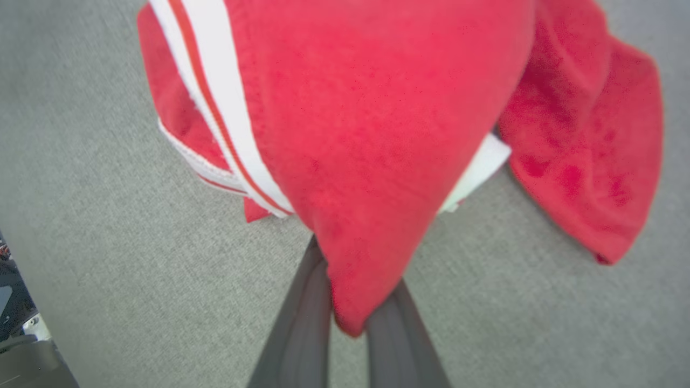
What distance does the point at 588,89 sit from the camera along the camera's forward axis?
4.09 inches

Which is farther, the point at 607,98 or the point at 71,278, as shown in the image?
the point at 71,278

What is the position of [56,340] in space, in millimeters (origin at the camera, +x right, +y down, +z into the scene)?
(-177, 92, 150)

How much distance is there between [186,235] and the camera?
0.138 m

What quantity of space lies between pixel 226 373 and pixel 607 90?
236 mm

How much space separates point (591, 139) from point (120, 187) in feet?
0.817

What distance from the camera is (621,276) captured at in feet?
0.419

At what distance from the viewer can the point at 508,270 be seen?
0.128 m

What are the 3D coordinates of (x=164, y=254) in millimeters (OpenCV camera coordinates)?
(-96, 34, 139)

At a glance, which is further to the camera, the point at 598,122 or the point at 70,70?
the point at 70,70

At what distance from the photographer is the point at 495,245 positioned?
129mm

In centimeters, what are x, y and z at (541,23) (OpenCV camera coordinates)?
(8.4, -7.2, 10.6)

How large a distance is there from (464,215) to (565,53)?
82mm

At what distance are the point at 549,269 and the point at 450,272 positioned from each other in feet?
0.167

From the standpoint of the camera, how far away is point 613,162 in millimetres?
119

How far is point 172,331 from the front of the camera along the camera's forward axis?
13.7cm

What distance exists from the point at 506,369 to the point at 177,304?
170mm

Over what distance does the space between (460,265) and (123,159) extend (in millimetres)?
192

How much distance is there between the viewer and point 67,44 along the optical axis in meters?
0.156

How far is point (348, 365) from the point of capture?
126 millimetres

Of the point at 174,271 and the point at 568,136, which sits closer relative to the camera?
the point at 568,136
